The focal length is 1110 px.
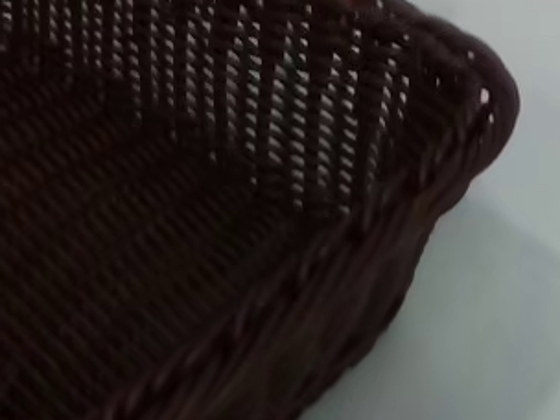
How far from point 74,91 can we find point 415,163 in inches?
8.10

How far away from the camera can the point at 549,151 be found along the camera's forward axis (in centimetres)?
45.4

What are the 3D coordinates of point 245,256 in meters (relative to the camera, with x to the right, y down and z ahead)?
(-0.012, 0.017, 0.404)

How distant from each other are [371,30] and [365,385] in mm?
117

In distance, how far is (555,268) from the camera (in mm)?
406

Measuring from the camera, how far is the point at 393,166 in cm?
37.9

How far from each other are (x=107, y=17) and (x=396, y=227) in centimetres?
20.2

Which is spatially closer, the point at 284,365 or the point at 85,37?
the point at 284,365

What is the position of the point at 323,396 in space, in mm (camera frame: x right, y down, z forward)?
(14, 62, 364)

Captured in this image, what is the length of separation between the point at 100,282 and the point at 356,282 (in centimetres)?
13.8

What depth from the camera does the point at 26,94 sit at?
473 millimetres

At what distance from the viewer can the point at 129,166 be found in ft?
1.45

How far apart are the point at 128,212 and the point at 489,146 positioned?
6.17 inches

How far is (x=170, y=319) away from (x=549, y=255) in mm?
142

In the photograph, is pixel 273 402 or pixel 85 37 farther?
pixel 85 37

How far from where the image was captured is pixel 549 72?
49.2 cm

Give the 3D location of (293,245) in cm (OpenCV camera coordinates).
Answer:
(0.5, 1.3, 40.7)

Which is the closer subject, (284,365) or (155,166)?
(284,365)

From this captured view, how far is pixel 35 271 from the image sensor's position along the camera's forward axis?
1.313 feet

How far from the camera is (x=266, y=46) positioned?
40.3 centimetres

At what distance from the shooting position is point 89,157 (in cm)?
44.4
